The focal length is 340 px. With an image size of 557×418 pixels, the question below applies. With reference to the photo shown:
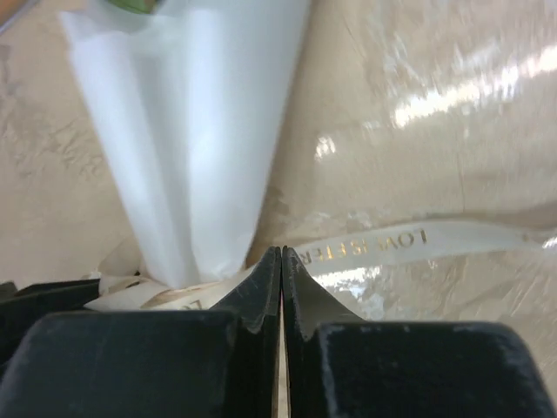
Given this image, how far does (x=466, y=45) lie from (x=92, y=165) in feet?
1.091

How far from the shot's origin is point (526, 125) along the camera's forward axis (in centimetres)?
17.9

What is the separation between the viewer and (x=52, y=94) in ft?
1.144

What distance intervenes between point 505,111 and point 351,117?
85 mm

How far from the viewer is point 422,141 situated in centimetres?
20.4

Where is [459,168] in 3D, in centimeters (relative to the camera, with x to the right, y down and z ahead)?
(10.1, -2.7, 19.7)

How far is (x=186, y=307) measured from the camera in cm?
22.2

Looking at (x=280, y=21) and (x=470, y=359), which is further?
(x=280, y=21)

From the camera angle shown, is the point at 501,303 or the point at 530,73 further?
the point at 501,303

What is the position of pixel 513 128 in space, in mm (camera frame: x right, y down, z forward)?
(123, -46, 182)

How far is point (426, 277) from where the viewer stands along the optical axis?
8.51 inches

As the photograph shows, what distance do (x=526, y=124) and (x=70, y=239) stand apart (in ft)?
1.391

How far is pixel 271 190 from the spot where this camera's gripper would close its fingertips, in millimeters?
111

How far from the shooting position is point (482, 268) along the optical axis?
0.659ft

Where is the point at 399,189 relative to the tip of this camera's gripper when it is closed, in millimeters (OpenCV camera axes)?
(72, -34, 65)

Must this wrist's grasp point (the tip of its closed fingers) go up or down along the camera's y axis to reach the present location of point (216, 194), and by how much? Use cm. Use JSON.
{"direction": "up", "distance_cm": 3.0}

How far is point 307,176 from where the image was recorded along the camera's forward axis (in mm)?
240

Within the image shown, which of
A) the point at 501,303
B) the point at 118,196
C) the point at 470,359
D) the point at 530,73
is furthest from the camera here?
the point at 118,196

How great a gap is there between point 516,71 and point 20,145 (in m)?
0.477

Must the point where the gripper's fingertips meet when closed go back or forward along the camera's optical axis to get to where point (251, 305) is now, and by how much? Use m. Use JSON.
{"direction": "back", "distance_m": 0.065}

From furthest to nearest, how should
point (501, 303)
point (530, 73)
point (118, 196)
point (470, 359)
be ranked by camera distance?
point (118, 196) > point (501, 303) > point (530, 73) > point (470, 359)

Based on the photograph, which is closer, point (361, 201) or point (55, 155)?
point (361, 201)

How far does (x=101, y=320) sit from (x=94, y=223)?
36.7 centimetres

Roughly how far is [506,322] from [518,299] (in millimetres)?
16

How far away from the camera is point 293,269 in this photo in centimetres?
11.3

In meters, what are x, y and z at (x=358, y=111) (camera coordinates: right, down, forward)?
(0.046, -0.066, 0.217)

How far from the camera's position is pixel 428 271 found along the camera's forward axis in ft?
0.704
